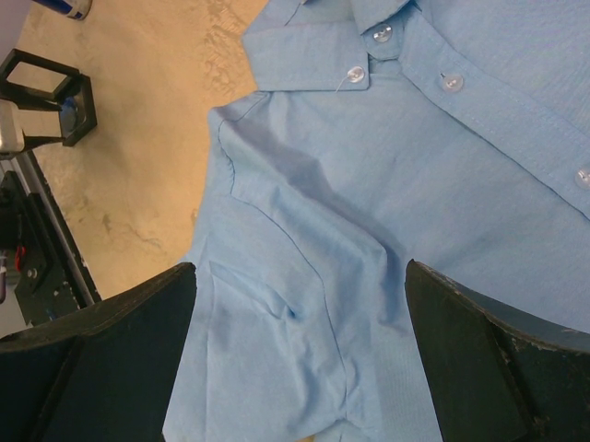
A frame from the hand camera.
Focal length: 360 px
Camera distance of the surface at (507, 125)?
19.4 centimetres

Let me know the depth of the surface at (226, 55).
32.7 centimetres

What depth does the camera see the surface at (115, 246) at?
41.7 centimetres

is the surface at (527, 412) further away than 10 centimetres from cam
No

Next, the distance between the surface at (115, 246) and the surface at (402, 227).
33.8 centimetres

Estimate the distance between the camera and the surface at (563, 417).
6.2 centimetres

